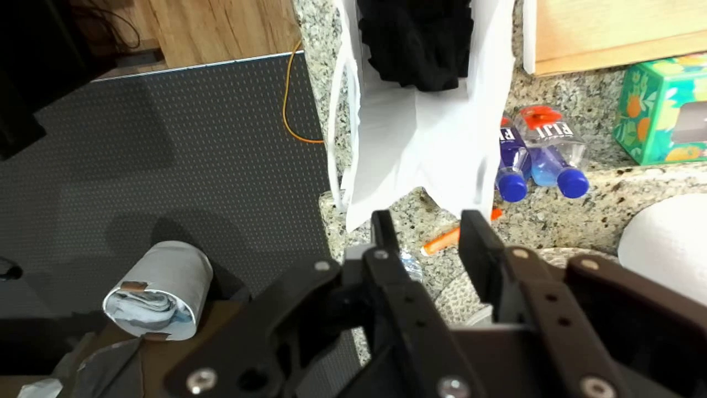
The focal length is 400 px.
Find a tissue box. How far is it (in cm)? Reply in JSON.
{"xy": [661, 115], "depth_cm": 49.5}
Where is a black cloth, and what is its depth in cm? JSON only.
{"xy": [416, 31], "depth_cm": 46.9}
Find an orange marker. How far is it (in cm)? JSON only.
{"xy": [448, 239], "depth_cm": 59.4}
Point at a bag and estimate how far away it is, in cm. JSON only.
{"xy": [423, 133], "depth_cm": 38.5}
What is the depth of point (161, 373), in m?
1.81
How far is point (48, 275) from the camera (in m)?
2.24
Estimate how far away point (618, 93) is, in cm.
57.5
